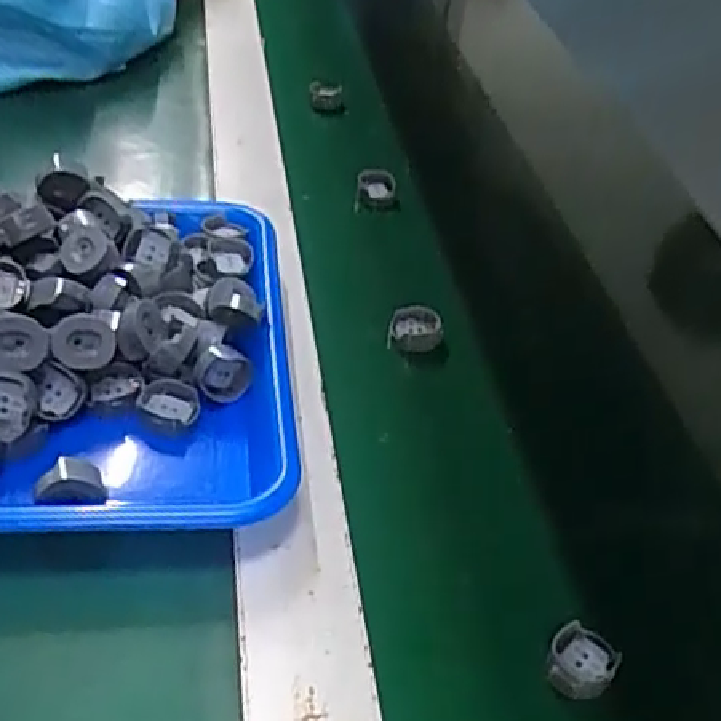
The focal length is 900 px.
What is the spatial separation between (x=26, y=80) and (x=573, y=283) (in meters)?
0.76

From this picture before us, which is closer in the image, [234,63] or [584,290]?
[234,63]

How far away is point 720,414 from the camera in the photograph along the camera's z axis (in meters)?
1.46

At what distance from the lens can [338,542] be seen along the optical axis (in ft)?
1.27

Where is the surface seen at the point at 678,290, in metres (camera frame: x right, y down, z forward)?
(0.440, -0.097, 1.259)

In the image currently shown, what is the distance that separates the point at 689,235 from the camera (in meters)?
1.16

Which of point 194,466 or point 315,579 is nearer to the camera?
point 315,579

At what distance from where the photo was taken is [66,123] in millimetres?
721

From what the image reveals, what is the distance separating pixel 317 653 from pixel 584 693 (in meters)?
0.11

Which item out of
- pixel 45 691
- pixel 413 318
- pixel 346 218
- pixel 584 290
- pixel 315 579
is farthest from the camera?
pixel 584 290

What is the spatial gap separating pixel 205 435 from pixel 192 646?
11.4 centimetres

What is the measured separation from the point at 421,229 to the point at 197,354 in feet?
1.49

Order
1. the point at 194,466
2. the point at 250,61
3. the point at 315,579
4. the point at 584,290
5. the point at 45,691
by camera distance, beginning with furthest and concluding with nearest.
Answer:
the point at 584,290 > the point at 250,61 > the point at 194,466 > the point at 315,579 > the point at 45,691

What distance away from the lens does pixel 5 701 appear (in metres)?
0.32

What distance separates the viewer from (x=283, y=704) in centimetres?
32.2

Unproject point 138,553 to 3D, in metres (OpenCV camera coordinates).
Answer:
(-0.093, 0.081, 0.374)

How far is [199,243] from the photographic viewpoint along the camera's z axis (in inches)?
20.50

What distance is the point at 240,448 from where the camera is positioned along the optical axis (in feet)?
1.38

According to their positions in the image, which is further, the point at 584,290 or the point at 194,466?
the point at 584,290

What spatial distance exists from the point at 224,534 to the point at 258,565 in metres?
0.02

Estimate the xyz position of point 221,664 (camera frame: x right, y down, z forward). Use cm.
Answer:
(-5.3, 11.5, 33.8)

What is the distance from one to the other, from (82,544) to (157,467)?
2.20 inches

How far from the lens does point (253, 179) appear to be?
2.411 ft
